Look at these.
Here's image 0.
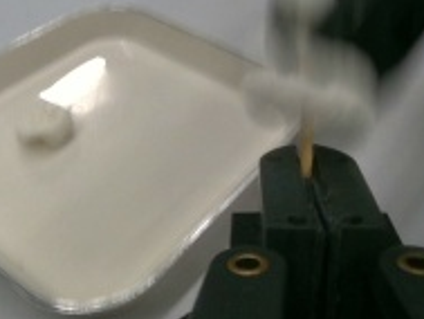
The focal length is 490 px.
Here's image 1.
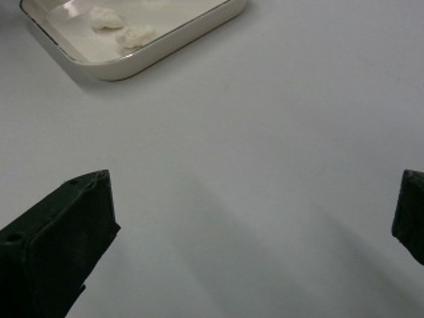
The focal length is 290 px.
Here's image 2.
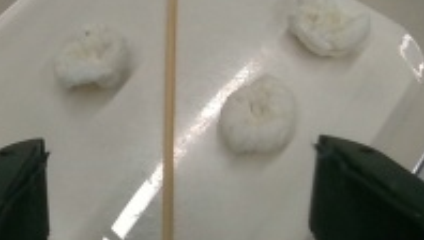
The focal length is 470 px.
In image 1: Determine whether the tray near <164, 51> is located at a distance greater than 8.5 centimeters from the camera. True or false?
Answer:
True
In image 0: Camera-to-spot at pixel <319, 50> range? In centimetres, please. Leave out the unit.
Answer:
8.3
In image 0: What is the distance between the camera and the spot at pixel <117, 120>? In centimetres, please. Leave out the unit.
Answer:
24.2
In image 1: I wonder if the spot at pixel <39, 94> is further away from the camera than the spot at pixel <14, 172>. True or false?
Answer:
True
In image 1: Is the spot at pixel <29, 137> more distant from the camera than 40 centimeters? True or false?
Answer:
False
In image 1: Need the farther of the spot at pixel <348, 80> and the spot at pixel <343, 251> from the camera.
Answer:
spot at pixel <348, 80>
